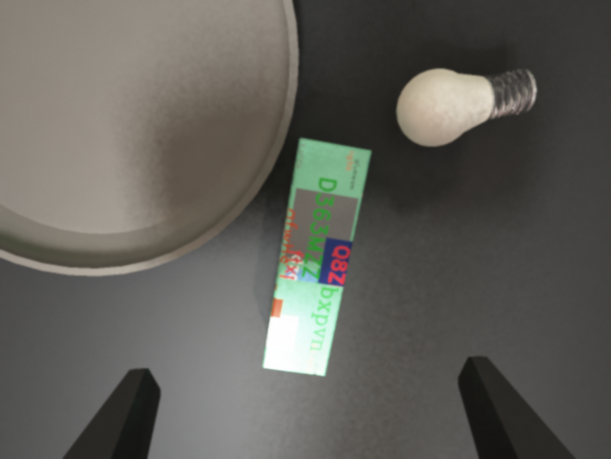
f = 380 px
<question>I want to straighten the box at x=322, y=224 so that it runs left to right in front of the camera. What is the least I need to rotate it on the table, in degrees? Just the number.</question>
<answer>80</answer>
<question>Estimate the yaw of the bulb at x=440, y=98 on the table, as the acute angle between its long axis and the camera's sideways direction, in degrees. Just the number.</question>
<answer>11</answer>
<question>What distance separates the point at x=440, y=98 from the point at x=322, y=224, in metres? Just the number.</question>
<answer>0.06</answer>
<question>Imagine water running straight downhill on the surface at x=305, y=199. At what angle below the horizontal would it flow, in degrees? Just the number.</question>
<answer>0</answer>
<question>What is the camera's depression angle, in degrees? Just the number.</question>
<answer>77</answer>
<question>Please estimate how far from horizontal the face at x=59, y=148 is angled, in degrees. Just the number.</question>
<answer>0</answer>
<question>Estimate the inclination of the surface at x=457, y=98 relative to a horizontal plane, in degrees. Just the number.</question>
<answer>16</answer>
